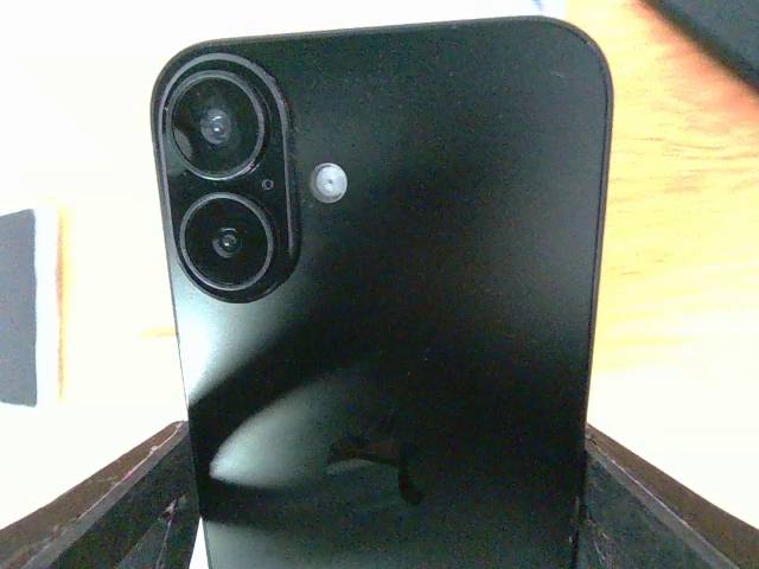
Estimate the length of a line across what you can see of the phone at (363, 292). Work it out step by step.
True size ≈ 6.8 cm
Edges: (172, 293), (595, 291)
Apparent size = √((595 − 172)² + (293 − 291)²) = 423 px
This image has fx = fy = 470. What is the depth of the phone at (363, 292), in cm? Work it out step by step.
Distance = focal length × true size / apparent size = 470 × 6.8 / 423 = 7.6 cm
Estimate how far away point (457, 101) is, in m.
0.07
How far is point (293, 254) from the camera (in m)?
0.07
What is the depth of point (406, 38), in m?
0.07
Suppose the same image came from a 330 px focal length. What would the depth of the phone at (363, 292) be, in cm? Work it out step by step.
Distance = focal length × true size / apparent size = 330 × 6.8 / 423 = 5.3 cm
